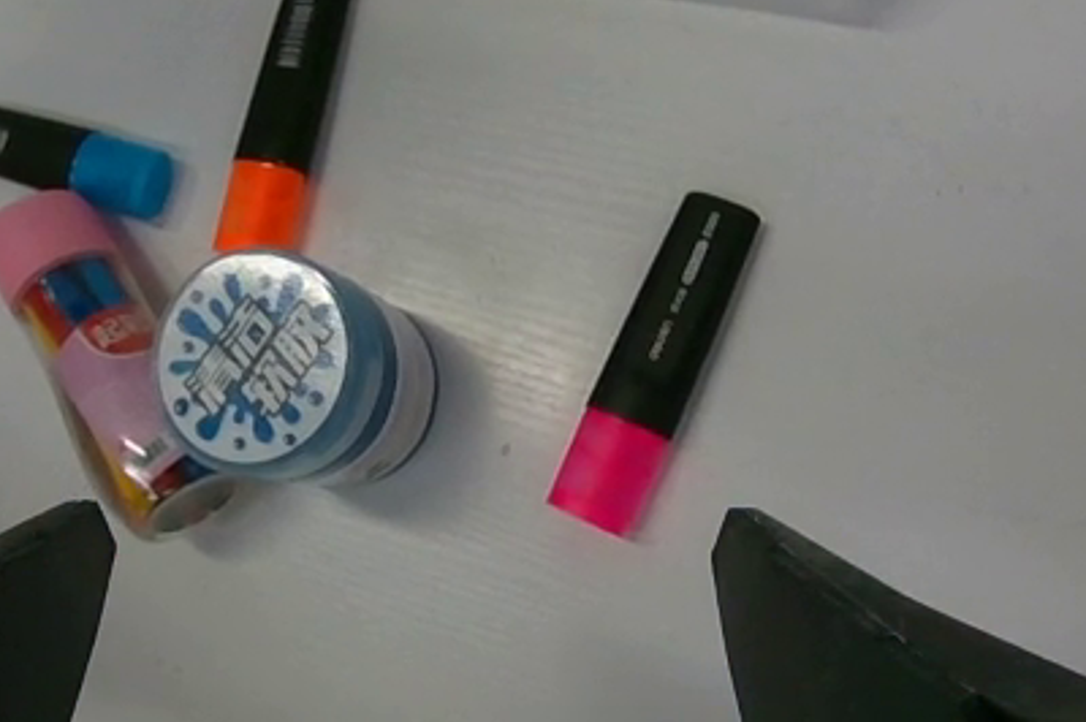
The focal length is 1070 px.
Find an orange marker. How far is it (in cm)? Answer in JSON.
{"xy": [264, 213], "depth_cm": 35.9}
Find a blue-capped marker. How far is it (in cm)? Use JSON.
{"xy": [126, 177], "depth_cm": 37.5}
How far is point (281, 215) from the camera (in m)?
0.360
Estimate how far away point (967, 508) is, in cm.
29.6
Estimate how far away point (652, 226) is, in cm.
33.2
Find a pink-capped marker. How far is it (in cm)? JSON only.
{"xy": [614, 468], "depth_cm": 31.4}
